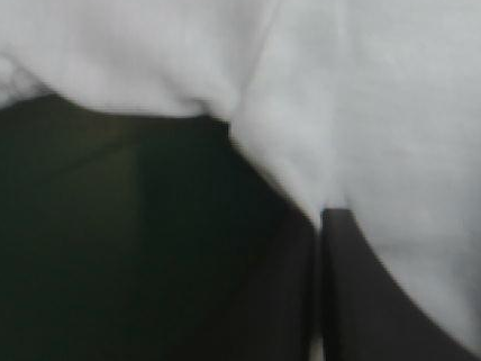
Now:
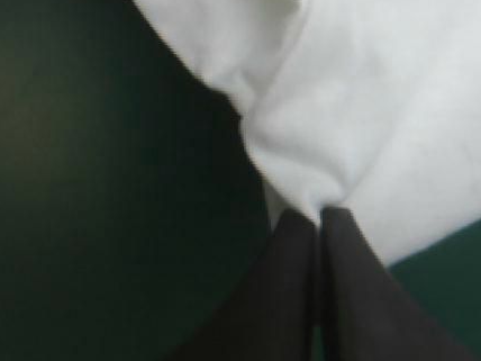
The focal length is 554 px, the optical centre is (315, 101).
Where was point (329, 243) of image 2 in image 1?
on the gripper
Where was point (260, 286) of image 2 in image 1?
on the gripper
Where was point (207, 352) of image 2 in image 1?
on the gripper
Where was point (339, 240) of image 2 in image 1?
on the gripper
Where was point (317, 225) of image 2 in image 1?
on the gripper
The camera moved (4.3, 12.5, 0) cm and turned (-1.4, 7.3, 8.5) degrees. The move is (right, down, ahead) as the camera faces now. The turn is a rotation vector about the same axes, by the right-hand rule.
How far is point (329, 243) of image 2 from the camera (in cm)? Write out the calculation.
Match in image 1: it moves with the camera, so can't triangulate
Depth by eye ≈ 9.8 cm
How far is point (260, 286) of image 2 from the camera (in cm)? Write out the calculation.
Match in image 1: it moves with the camera, so can't triangulate
Depth by eye ≈ 8.4 cm
